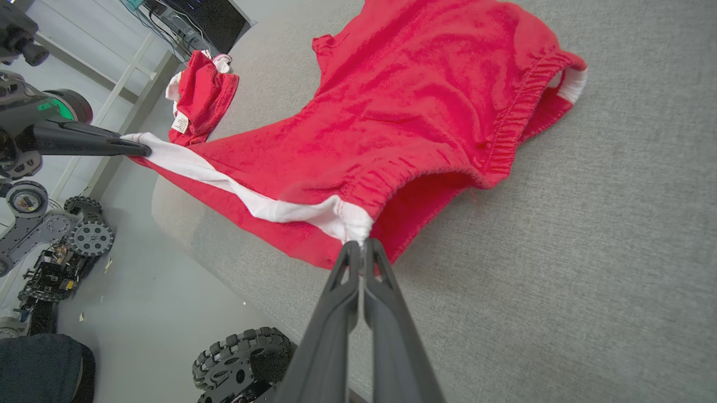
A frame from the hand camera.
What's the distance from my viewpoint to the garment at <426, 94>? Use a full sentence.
Judging by eye, the garment at <426, 94> is 0.205 m from the camera.
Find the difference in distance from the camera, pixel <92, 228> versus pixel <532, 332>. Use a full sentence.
How much farther pixel <92, 228> is than pixel <532, 332> from the camera: 1.444 m.
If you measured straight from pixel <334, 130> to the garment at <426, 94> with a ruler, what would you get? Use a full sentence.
The garment at <426, 94> lies at a distance from pixel <334, 130> of about 0.082 m.
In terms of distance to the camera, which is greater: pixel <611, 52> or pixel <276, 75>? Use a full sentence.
Measured from the camera, the farther of pixel <611, 52> and pixel <276, 75> is pixel <276, 75>.
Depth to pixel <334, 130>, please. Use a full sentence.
Relative to the camera, pixel <334, 130> sits at a depth of 0.240 m.
